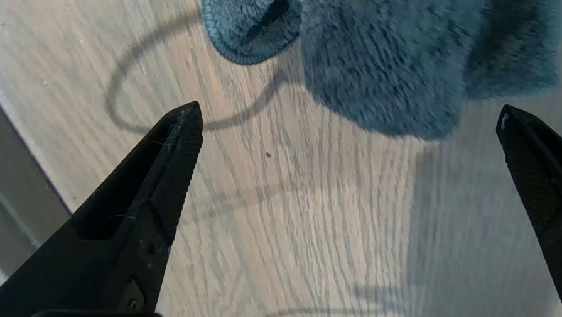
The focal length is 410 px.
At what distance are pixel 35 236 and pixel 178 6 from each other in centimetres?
19.1

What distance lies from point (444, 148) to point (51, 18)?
0.206 meters

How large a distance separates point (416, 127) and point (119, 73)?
162mm

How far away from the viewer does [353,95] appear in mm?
111

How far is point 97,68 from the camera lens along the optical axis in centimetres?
21.9

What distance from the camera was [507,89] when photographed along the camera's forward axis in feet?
0.506

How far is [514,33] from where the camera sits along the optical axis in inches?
5.54

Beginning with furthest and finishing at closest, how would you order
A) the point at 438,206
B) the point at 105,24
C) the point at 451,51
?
the point at 438,206, the point at 105,24, the point at 451,51

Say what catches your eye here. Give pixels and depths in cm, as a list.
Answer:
- cloth (392, 19): 9.6 cm

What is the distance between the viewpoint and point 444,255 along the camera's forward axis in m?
0.259

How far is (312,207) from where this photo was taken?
25.5 cm

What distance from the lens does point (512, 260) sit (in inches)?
9.80

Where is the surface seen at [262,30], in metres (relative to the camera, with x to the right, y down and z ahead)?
(-0.006, -0.040, 0.129)

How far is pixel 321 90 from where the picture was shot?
0.115 meters

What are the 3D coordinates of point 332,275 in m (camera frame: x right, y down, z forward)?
(0.038, 0.084, 0.298)

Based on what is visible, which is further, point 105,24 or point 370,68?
point 105,24

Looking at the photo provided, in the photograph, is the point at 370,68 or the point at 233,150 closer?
the point at 370,68

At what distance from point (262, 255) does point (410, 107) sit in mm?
211
